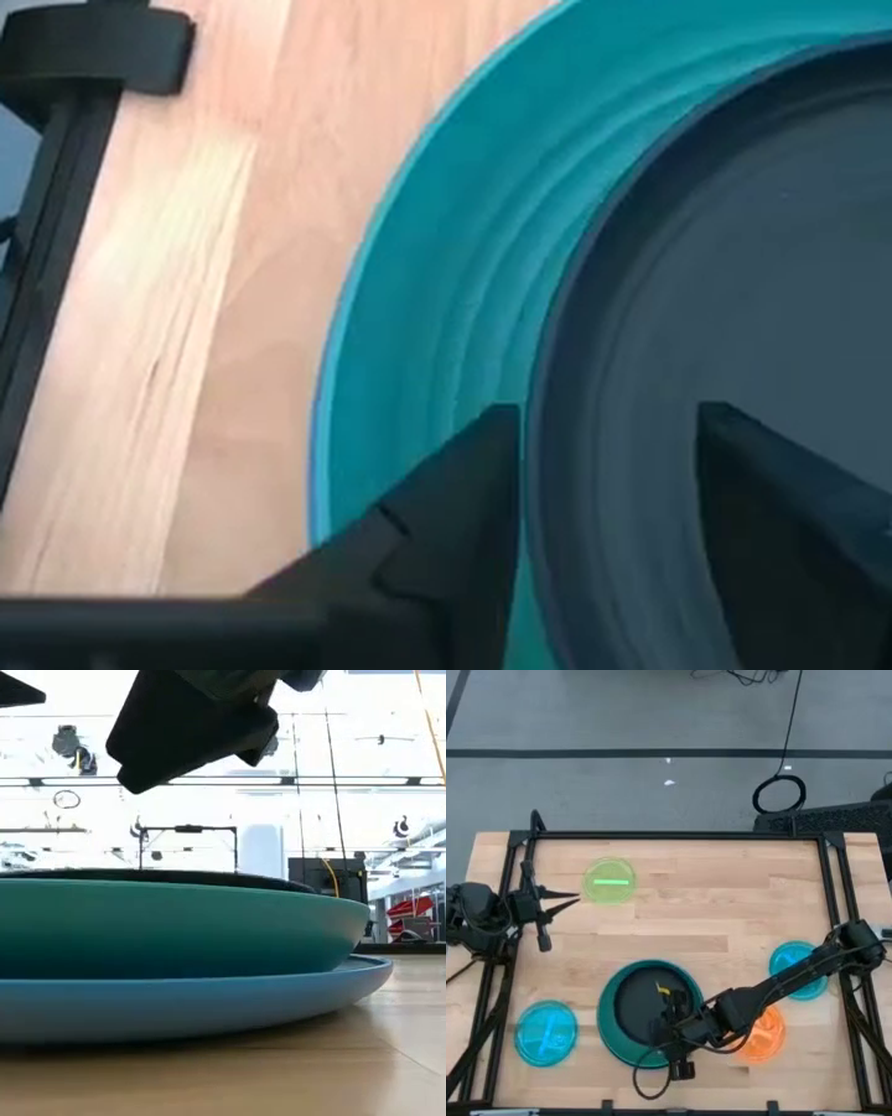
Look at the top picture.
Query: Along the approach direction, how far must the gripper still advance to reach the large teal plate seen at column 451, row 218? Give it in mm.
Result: 84mm
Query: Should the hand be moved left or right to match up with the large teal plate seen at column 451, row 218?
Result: Left
